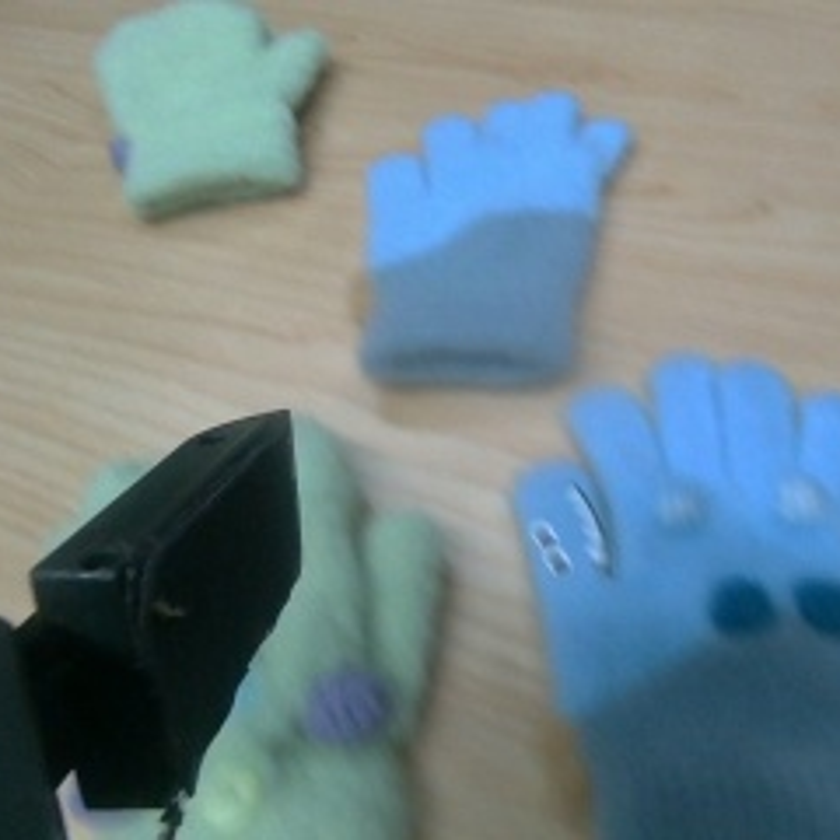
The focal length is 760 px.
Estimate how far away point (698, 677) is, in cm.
15.2
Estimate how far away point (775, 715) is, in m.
0.145
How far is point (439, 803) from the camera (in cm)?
15.5
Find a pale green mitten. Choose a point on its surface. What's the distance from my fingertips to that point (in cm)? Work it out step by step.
Where the fingertips would meet: pixel (587, 463), depth ≈ 11.2 cm
Pale green mitten: pixel (204, 82), depth ≈ 27.8 cm
Ahead = object depth - fingertip depth = 27.8 - 11.2 = 16.6 cm
Right of the fingertips ≈ -12.8 cm
Down from the fingertips ≈ -13.1 cm
Distance = √(ahead² + right² + down²) = √(16.6² + (-12.8)² + (-13.1)²) = 24.7 cm
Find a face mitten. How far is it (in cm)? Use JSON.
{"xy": [694, 547], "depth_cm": 17.0}
